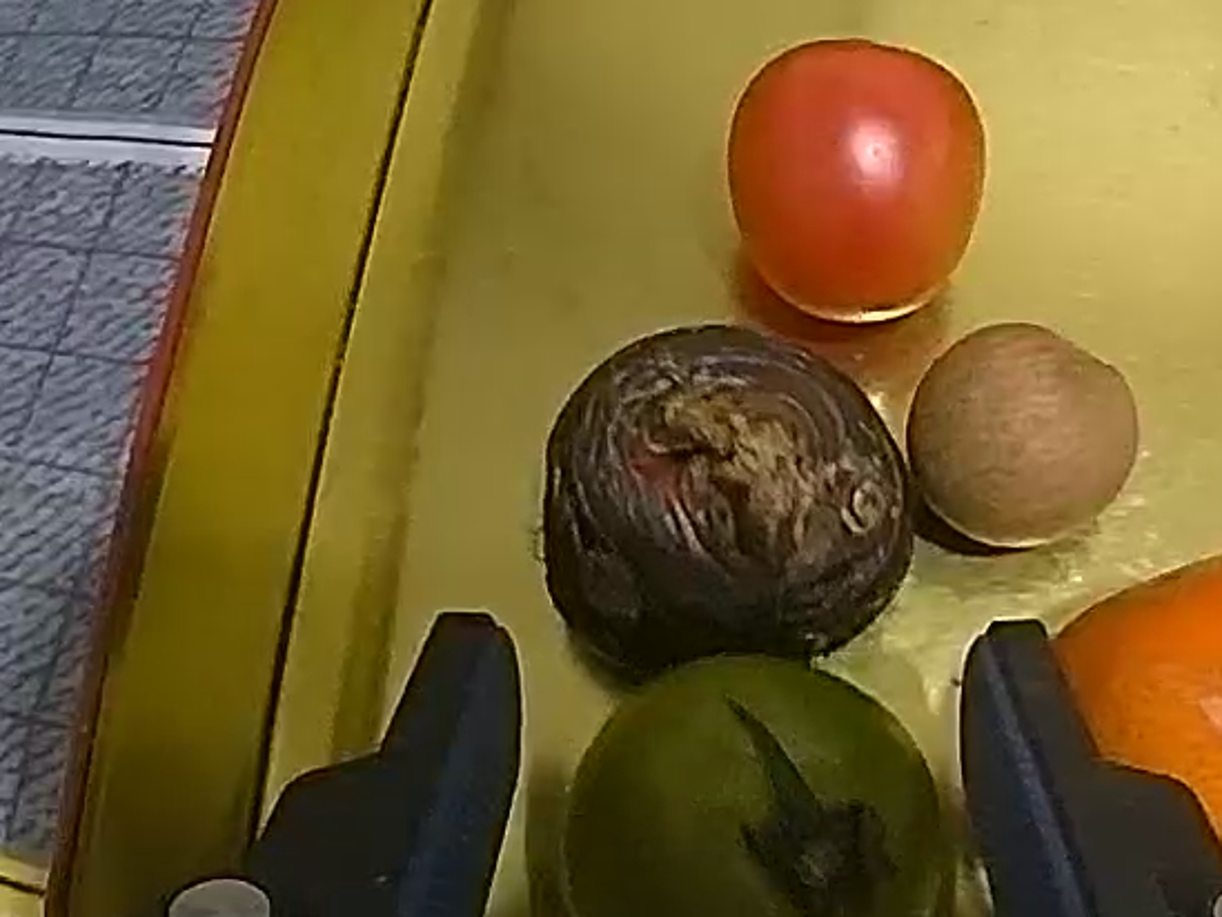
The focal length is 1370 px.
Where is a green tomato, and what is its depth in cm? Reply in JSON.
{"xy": [755, 853], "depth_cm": 11.1}
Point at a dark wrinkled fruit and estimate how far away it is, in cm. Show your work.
Position in the image: (726, 492)
Endpoints: (542, 519), (904, 472)
Size in the image = sqrt((904 - 542)^2 + (519 - 472)^2) = 365 px
Actual size: about 3.8 cm
Depth = focal length * actual size / size in the image = 1370 * 3.8 / 365 = 14.3 cm
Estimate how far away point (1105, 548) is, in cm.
15.7
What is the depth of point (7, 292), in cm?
18.0
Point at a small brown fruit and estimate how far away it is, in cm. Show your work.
Position in the image: (1020, 432)
Endpoints: (909, 454), (1137, 417)
Size in the image = sqrt((1137 - 909)^2 + (454 - 417)^2) = 231 px
Actual size: about 2.6 cm
Depth = focal length * actual size / size in the image = 1370 * 2.6 / 231 = 15.4 cm
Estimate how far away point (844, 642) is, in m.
0.141
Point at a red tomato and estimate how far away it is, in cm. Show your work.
Position in the image: (858, 172)
Endpoints: (854, 38), (854, 330)
Size in the image = 330 - 38 = 292 px
Actual size: about 3.5 cm
Depth = focal length * actual size / size in the image = 1370 * 3.5 / 292 = 16.4 cm
